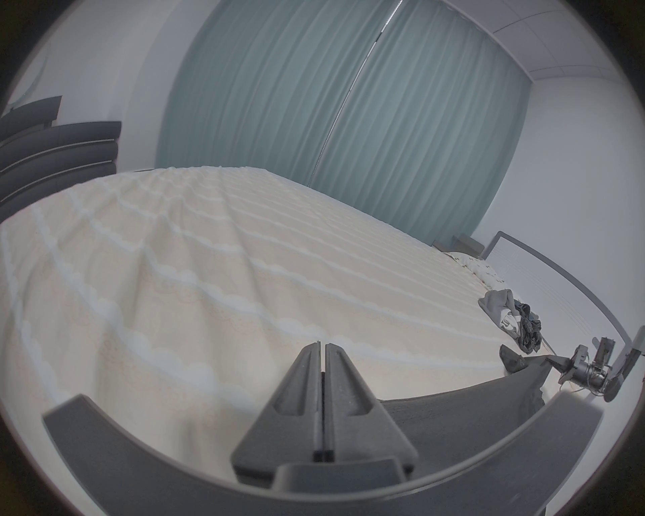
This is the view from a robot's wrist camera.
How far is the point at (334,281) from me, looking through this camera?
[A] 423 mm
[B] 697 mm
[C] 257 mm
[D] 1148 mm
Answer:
[C] 257 mm
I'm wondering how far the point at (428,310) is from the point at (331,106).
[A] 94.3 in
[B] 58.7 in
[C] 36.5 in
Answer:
[B] 58.7 in
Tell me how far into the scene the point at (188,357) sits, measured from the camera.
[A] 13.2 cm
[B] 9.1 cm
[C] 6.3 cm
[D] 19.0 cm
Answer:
[B] 9.1 cm
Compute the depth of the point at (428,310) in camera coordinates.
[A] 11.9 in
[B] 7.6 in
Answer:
[A] 11.9 in
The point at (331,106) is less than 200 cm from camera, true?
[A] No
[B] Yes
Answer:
[B] Yes
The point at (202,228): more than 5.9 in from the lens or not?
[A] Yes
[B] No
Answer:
[A] Yes
